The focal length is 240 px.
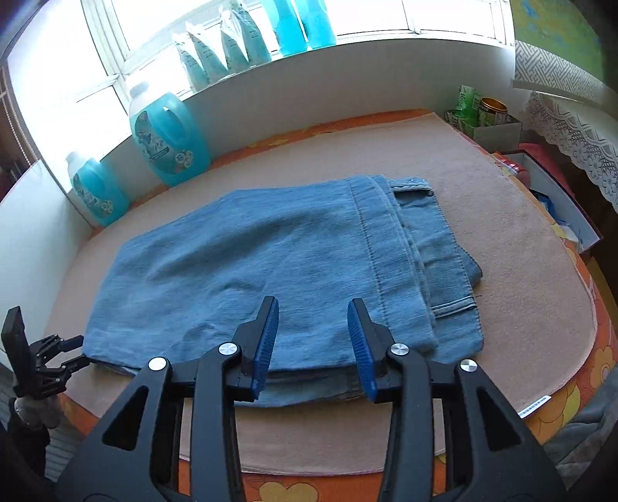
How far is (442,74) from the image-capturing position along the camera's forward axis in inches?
15.29

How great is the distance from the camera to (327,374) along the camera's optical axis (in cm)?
13.4

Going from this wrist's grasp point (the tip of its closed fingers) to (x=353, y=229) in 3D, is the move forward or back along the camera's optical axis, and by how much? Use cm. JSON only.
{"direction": "forward", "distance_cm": 6.6}

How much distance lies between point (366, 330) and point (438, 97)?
0.600 meters

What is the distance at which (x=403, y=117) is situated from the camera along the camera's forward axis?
0.444m

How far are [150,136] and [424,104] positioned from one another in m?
0.641

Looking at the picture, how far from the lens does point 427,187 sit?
9.45 inches

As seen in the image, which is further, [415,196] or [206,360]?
[415,196]

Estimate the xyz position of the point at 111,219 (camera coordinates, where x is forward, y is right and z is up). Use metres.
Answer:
(0.539, -0.603, 0.082)

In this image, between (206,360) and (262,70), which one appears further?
(262,70)

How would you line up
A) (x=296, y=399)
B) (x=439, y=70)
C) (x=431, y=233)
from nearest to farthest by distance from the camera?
(x=296, y=399) < (x=431, y=233) < (x=439, y=70)

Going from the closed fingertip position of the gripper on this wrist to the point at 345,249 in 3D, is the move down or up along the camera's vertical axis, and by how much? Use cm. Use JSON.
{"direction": "up", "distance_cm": 3.4}

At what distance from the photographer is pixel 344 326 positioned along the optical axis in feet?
0.475

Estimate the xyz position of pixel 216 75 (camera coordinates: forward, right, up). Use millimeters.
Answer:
(501, -259, 474)

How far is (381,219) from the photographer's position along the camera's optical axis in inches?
7.55

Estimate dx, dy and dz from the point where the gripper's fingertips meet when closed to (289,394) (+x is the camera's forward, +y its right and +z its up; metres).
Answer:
(0.005, -0.014, -0.059)

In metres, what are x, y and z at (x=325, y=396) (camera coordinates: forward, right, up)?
(0.128, 0.010, -0.094)

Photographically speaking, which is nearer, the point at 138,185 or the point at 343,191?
the point at 343,191

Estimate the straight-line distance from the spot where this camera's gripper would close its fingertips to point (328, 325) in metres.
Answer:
0.027

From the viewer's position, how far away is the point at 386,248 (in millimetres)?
174

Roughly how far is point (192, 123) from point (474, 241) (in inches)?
22.29

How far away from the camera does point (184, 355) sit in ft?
0.554

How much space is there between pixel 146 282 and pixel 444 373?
324 millimetres

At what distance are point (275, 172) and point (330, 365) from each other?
13.54 inches

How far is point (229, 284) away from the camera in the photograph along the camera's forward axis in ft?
0.678

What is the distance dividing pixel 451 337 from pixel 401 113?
1.631 ft

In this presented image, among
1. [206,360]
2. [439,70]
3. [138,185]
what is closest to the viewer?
[206,360]
